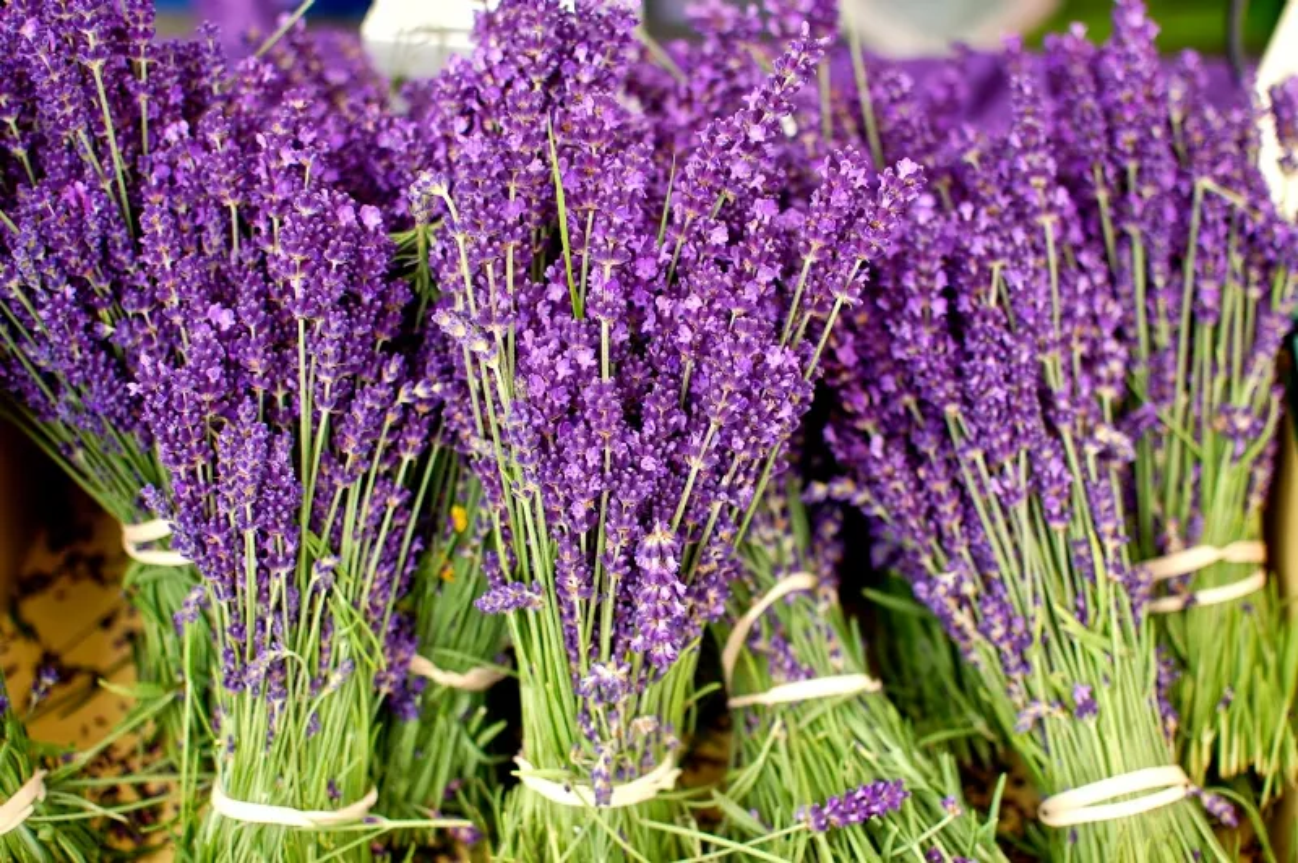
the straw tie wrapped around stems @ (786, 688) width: 4 cm
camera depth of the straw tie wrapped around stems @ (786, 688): 50 cm
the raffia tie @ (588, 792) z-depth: 47 cm
